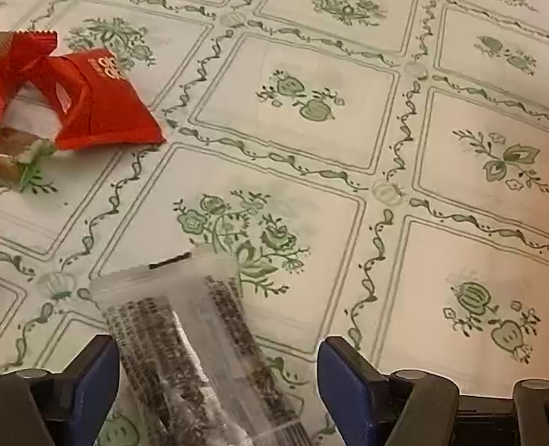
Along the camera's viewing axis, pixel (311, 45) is twenty-nine centimetres out.
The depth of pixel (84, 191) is twenty-two centimetres.
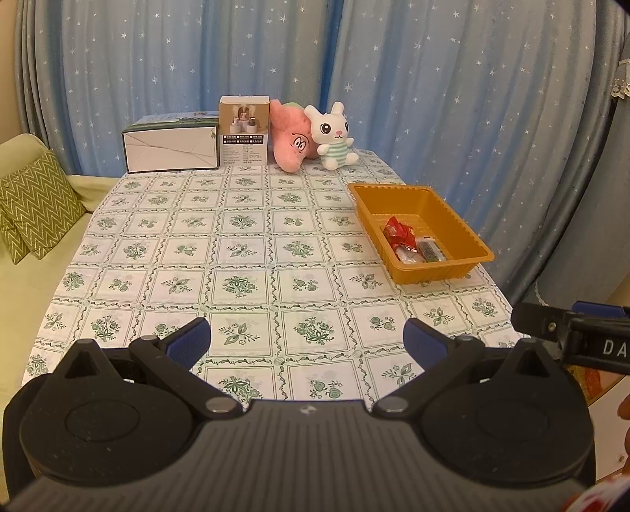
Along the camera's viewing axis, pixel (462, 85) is eighty-two centimetres out.
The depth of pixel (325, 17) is seventy centimetres.
